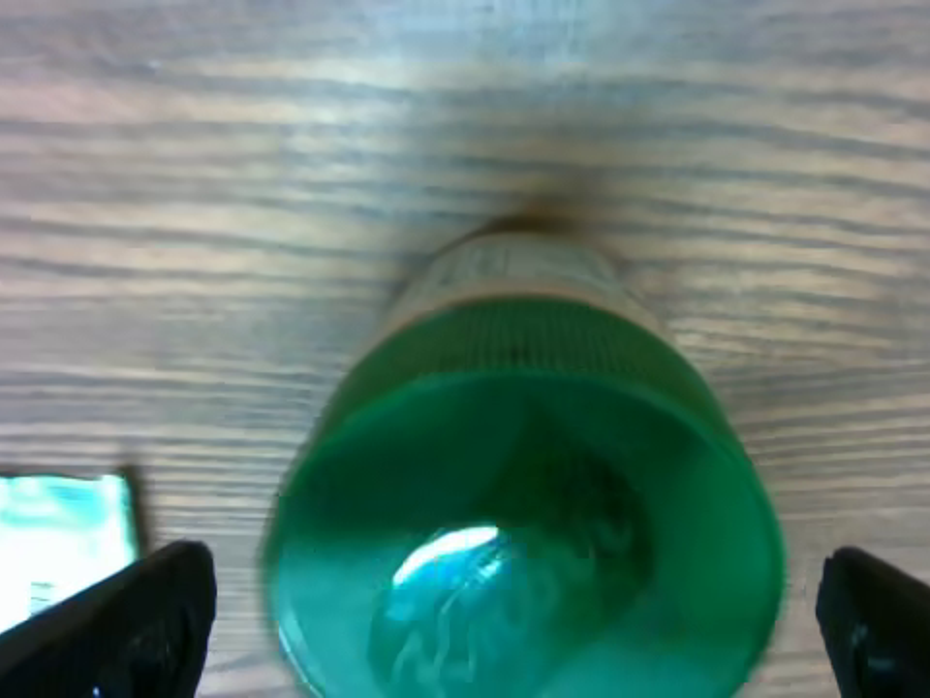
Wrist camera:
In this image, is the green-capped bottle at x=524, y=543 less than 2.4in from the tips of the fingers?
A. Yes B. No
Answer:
A
